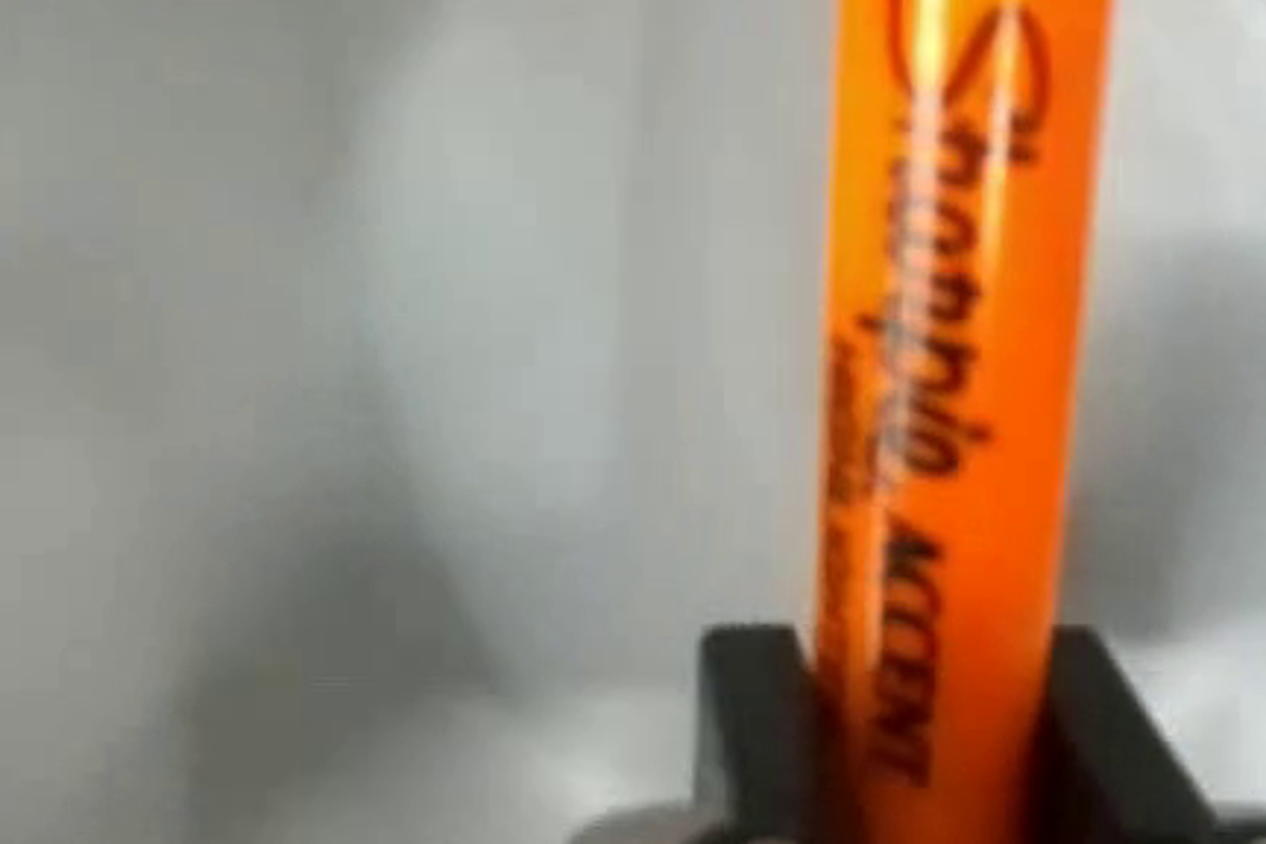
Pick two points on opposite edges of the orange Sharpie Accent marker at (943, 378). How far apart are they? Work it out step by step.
True size ≈ 1.6 cm
Edges: (828, 367), (1070, 391)
Size in the image = √((1070 − 828)² + (391 − 367)²) = 243 px
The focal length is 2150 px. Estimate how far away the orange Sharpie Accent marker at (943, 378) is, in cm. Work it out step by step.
Distance = focal length × true size ÷ size in the image = 2150 × 1.6 ÷ 243 = 14.2 cm
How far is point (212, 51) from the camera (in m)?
0.170
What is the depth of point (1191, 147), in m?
0.179
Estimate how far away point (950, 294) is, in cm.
13.7
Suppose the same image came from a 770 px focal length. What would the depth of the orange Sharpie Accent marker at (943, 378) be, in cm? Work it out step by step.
Distance = focal length × true size ÷ size in the image = 770 × 1.6 ÷ 243 = 5.1 cm
